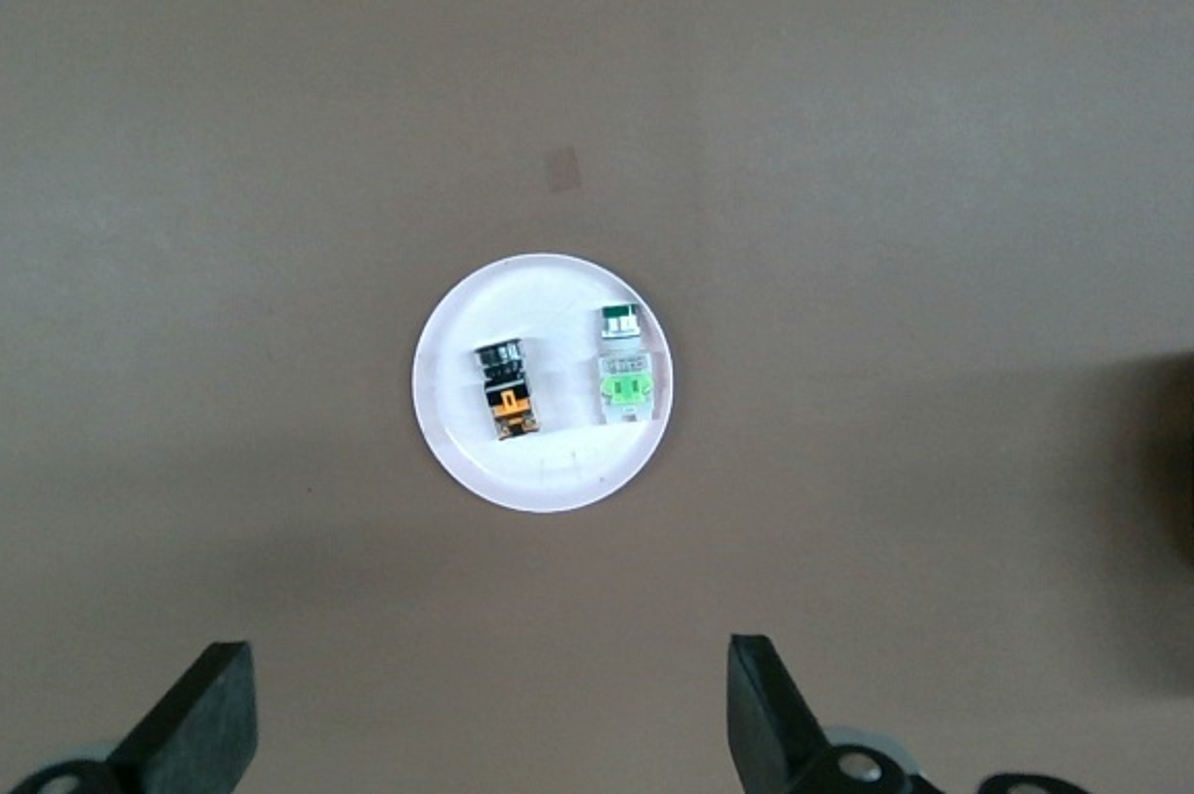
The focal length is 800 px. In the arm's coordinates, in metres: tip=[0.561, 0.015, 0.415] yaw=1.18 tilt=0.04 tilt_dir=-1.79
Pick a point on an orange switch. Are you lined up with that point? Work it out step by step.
Orange switch: at (503, 385)
Where the gripper would land: (555, 385)
Offset right in the picture ≈ -0.035 m
Offset up in the picture ≈ 0.004 m
Picture right, in the arm's axes = (cos(yaw), sin(yaw)) = (cos(1.18), sin(1.18)) = (0.381, 0.925)
Picture up, in the arm's axes = (-sin(yaw), cos(yaw)) = (-0.925, 0.381)
Move = offset right · picture right + offset up · picture up = -0.035 · (0.381, 0.925) + 0.004 · (-0.925, 0.381) = (-0.017, -0.031) m
Goal = tip + move = (0.561, 0.015) + (-0.017, -0.031) = (0.544, -0.016) m
Length of the move = √((-0.017)² + (-0.031)²) = 0.035 m
Lined up (within 0.02 m)? 0.035 ≥ 0.02, so no
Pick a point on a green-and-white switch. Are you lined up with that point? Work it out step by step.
Green-and-white switch: at (623, 377)
Where the gripper would land: (555, 385)
Offset right in the picture ≈ 0.049 m
Offset up in the picture ≈ 0.008 m
Picture right, in the arm's axes = (cos(yaw), sin(yaw)) = (cos(1.18), sin(1.18)) = (0.381, 0.925)
Picture up, in the arm's axes = (-sin(yaw), cos(yaw)) = (-0.925, 0.381)
Move = offset right · picture right + offset up · picture up = 0.049 · (0.381, 0.925) + 0.008 · (-0.925, 0.381) = (0.011, 0.048) m
Goal = tip + move = (0.561, 0.015) + (0.011, 0.048) = (0.572, 0.063) m
Length of the move = √(0.011² + 0.048²) = 0.049 m
Lined up (within 0.02 m)? 0.049 ≥ 0.02, so no
